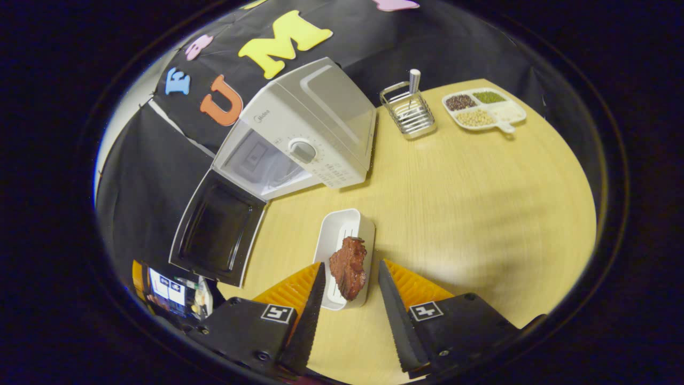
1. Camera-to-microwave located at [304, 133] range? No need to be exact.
0.22 m
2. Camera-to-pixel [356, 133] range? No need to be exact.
0.29 m
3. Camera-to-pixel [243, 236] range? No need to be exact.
0.46 m
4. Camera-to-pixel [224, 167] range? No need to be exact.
0.43 m
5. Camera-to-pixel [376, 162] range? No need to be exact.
0.33 m
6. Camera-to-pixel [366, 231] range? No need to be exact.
0.22 m
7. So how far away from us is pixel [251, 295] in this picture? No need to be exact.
0.34 m
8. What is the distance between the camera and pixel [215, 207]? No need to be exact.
0.41 m
